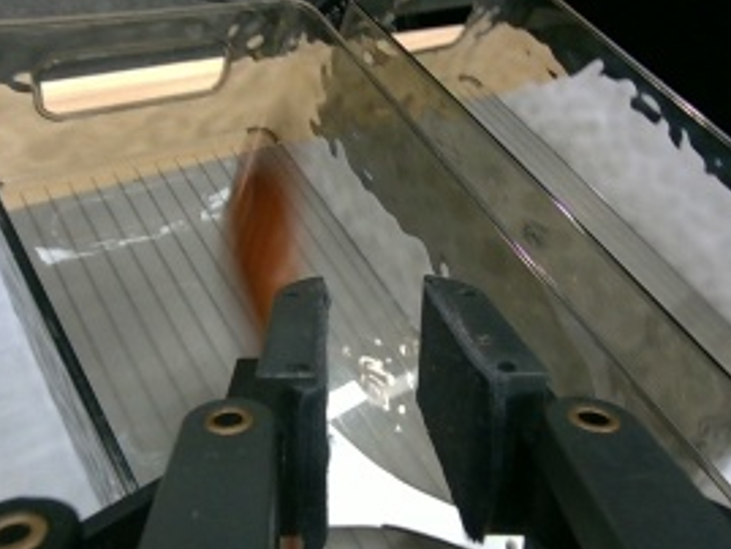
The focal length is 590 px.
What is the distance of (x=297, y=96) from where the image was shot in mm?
293

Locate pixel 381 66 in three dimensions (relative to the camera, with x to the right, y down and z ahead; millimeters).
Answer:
(7, -99, 283)

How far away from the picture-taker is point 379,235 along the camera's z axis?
0.911 feet

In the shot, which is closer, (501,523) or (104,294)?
(501,523)

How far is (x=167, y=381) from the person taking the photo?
0.22 m

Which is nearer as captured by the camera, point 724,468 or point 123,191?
point 123,191

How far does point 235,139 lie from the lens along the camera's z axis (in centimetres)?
30.2

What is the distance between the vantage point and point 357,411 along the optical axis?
0.785 feet

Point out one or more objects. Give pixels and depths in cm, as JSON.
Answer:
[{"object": "brown spoon", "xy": [262, 226], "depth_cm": 27.7}]

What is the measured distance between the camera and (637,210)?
14.70 inches

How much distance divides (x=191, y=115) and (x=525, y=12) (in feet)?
0.75

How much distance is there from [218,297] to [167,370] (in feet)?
0.13

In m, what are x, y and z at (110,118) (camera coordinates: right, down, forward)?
(-0.112, -0.069, 0.252)

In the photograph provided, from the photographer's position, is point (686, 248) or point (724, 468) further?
point (686, 248)

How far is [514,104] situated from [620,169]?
8.5 cm

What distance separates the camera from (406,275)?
0.884ft

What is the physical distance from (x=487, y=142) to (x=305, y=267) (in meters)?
0.10

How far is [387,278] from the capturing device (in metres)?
0.28
